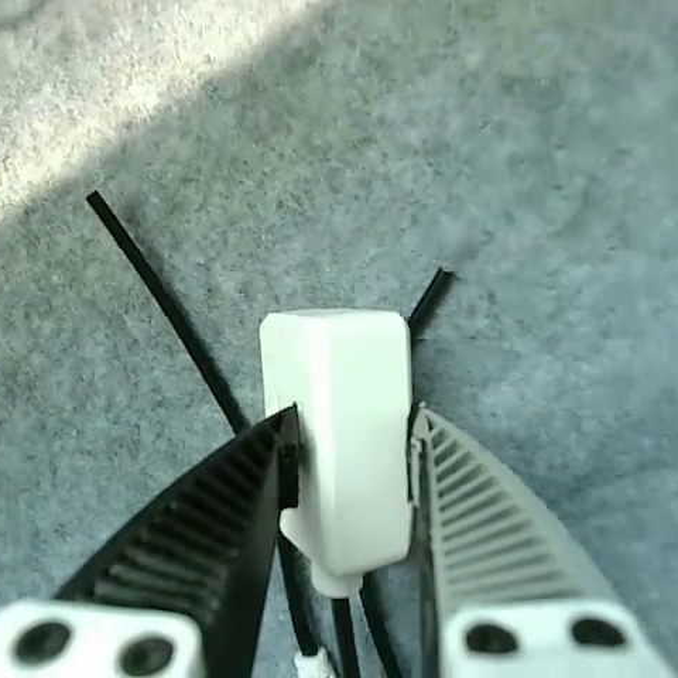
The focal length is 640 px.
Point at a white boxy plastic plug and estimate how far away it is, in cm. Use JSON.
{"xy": [332, 373], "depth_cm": 12.0}
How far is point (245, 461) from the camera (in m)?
0.114
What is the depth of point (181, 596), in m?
0.084
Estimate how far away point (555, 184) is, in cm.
12.4
